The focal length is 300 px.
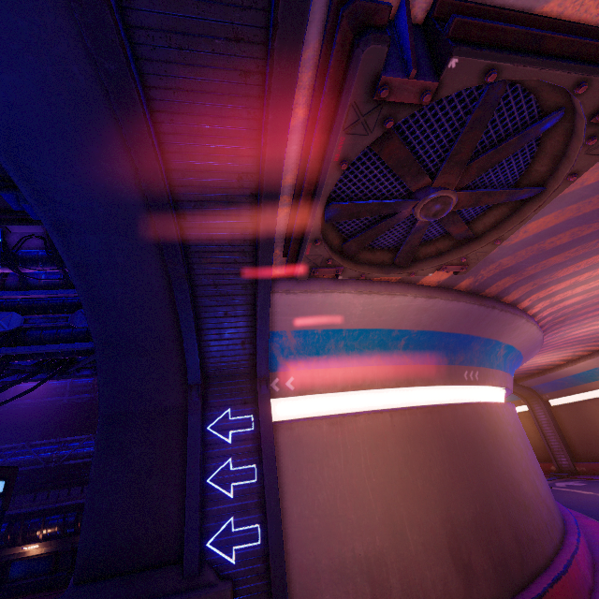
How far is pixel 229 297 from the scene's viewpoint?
8508 mm

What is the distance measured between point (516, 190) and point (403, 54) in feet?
13.8

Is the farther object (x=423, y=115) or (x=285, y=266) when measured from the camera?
(x=285, y=266)

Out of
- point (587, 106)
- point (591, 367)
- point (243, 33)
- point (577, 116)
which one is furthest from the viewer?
point (591, 367)

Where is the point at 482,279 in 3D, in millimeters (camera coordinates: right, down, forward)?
(7217, -794, 11812)

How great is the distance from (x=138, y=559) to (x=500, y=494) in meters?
13.3

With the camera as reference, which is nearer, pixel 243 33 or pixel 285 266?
pixel 243 33

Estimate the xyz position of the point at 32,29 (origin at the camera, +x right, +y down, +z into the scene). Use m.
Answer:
(-3.50, -3.54, 3.93)

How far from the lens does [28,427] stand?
120 feet

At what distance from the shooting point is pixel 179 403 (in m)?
9.38

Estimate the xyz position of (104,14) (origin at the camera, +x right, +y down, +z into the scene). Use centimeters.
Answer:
(-211, -308, 324)

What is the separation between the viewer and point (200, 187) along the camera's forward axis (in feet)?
19.4

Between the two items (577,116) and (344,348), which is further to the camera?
(344,348)

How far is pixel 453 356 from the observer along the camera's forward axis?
1354 centimetres

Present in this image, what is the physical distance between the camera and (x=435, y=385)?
42.2 ft

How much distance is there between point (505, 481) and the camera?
12938 mm

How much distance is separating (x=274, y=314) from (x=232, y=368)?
225 centimetres

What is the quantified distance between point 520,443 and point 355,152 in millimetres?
18572

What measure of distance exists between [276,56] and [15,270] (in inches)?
511

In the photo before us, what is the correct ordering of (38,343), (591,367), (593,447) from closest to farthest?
(38,343) < (591,367) < (593,447)

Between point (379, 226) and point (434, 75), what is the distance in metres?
3.45

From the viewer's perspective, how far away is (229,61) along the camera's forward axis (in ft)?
13.3

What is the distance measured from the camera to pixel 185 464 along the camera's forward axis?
342 inches
